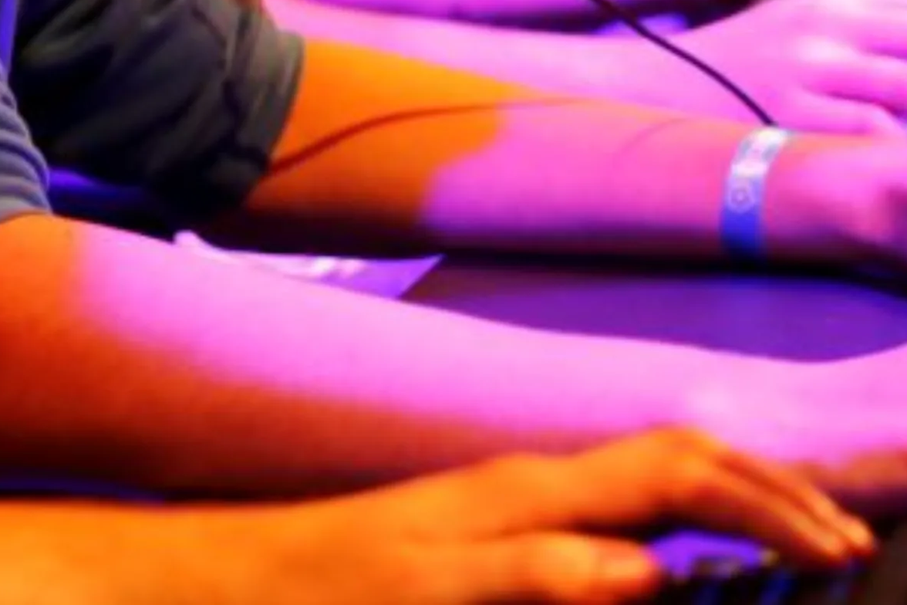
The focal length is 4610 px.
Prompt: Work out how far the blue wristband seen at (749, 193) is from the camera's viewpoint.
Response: About 6.3 ft

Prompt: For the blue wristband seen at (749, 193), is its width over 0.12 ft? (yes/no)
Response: No

